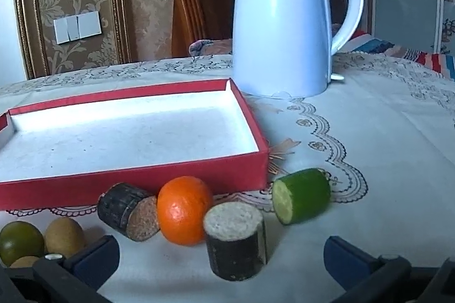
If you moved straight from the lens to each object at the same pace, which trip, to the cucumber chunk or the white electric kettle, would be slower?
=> the white electric kettle
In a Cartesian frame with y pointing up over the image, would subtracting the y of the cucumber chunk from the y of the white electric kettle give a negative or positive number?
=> positive
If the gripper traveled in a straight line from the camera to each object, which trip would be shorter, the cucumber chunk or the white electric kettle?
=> the cucumber chunk
